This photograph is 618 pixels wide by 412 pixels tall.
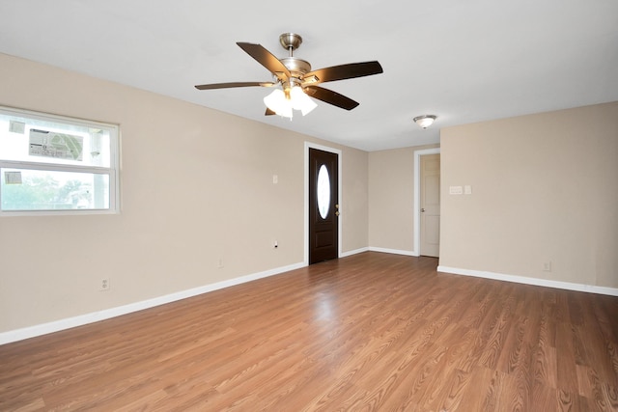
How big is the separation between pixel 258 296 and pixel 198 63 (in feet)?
8.77

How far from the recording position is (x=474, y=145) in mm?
4539

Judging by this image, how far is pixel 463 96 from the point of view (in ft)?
11.0

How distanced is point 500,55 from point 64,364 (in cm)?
427

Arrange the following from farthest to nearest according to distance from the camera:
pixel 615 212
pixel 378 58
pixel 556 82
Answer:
pixel 615 212 → pixel 556 82 → pixel 378 58

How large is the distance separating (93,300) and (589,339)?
15.1 ft

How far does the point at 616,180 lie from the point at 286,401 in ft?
15.4

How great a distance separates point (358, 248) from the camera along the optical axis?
6.68m

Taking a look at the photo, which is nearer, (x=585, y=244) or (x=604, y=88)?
(x=604, y=88)

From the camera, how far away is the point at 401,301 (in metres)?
3.44

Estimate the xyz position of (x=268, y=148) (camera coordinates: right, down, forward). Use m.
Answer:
(-0.64, -0.93, 4.57)

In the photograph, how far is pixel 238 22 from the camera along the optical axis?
78.0 inches

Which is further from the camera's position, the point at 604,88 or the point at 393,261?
the point at 393,261

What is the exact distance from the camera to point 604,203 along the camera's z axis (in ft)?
12.1

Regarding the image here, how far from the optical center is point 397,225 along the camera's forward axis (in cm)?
651

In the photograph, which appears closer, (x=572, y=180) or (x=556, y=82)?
(x=556, y=82)

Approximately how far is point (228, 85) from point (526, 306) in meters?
3.89

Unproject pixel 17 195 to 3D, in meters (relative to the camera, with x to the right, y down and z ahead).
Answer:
(-2.56, -0.09, 2.51)

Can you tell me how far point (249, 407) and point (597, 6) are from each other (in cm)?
328

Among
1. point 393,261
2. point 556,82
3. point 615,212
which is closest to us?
point 556,82

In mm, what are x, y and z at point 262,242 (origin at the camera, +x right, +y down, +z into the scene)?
(-740, 579, 4500)

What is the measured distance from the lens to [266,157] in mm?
4539

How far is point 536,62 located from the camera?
254cm
